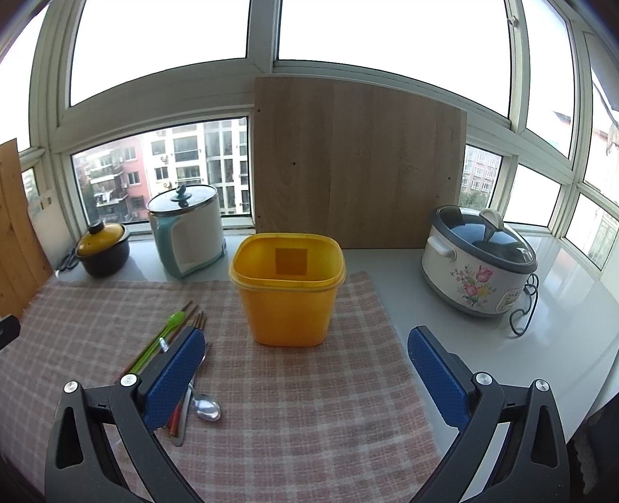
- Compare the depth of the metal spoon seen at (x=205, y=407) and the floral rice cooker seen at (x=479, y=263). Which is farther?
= floral rice cooker
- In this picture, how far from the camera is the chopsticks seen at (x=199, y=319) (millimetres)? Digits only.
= 376
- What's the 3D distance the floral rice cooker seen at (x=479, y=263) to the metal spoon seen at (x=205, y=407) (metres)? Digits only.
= 0.472
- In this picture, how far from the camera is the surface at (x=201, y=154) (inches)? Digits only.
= 22.6
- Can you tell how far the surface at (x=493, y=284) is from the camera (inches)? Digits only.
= 13.3
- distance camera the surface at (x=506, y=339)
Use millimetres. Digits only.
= 352
